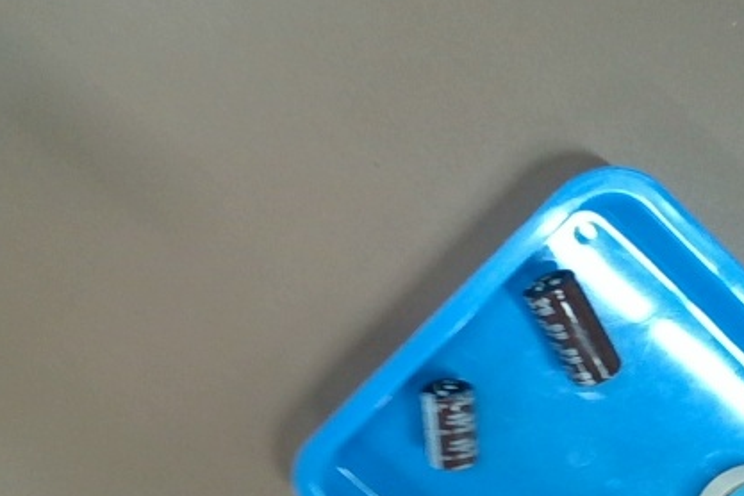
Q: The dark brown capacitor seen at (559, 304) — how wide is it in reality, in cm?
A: 2.8 cm
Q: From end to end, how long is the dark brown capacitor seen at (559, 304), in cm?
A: 6.6 cm
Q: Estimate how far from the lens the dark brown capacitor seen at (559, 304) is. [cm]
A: 36.8 cm
